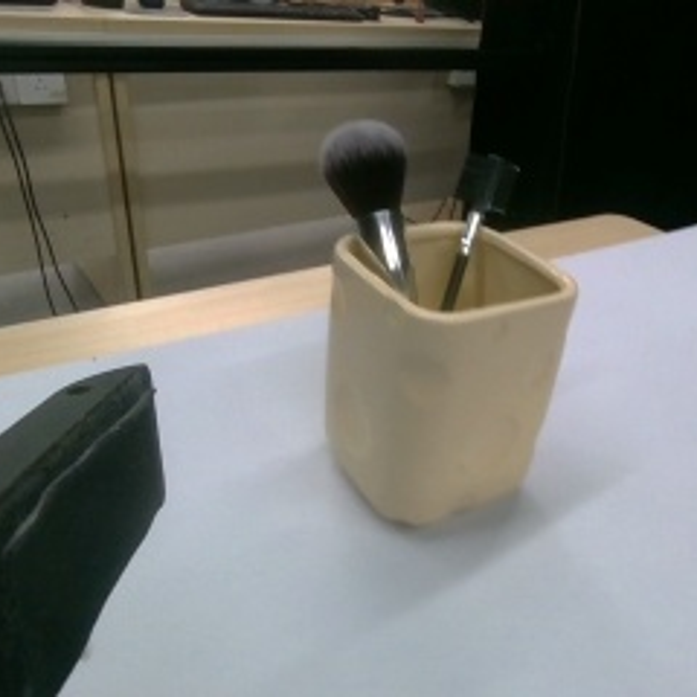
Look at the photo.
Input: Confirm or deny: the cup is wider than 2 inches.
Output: Yes.
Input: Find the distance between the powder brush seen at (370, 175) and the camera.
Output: 9.6 inches.
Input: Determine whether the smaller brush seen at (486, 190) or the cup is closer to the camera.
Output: The cup.
